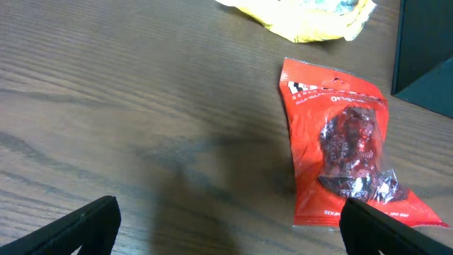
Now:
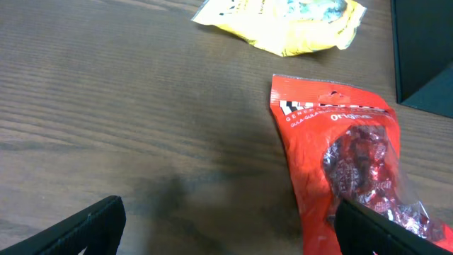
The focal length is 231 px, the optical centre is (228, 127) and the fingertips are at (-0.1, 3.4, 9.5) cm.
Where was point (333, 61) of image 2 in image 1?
[339, 52]
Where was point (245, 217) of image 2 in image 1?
[249, 176]
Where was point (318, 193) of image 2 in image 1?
[313, 160]
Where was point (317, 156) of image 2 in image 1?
[315, 130]
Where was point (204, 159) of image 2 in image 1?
[218, 125]
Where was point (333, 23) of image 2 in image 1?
[343, 15]
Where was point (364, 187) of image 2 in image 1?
[351, 156]
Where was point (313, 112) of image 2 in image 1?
[316, 93]
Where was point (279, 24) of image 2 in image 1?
[295, 12]
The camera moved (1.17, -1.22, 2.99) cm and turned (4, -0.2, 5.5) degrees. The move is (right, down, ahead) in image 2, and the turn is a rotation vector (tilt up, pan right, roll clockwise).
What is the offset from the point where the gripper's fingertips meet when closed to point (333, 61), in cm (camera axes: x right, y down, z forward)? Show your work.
In image 1: (339, 52)
Lens distortion: small
With the camera's turn undone = (339, 52) rotated by (-4, 0.2, -5.5) degrees = (331, 59)
Shift in x = 331 - 333 = -2 px, too small to triangulate
Depth by eye ≈ 24.9 cm
Right of the camera = (x - centre x) · depth / focal length = (333 - 228) · 24.9 / 231 = 11.3 cm
Down from the camera = (y - centre y) · depth / focal length = (61 - 127) · 24.9 / 231 = -7.1 cm
Offset = (right, down, depth) - fingertips = (11.3, -7.1, 24.9) - (-0.1, 3.4, 9.5) = (11.4, -10.5, 15.4) cm
Between the fingers? no
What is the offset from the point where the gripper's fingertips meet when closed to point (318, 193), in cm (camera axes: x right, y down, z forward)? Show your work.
In image 1: (313, 160)
Lens distortion: small
With the camera's turn undone = (313, 160) rotated by (-4, 0.2, -5.5) degrees = (318, 168)
Shift in y = 168 - 193 = -25 px
Pixels from centre = 168 - 127 = 41 px
Depth = (focal length · move down - pixels from centre · move ahead) / shift = (231 · (-1.22) - 41 · 2.99) / (-25) = (-281.82 - 122.59) / (-25) = -404.41 / (-25) = 16.2 cm
Right of the camera = (x - centre x) · depth / focal length = (318 - 228) · 16.2 / 231 = 6.3 cm
Down from the camera = (y - centre y) · depth / focal length = (193 - 127) · 16.2 / 231 = 4.6 cm
Offset = (right, down, depth) - fingertips = (6.3, 4.6, 16.2) - (-0.1, 3.4, 9.5) = (6.4, 1.2, 6.7) cm
Between the fingers? no
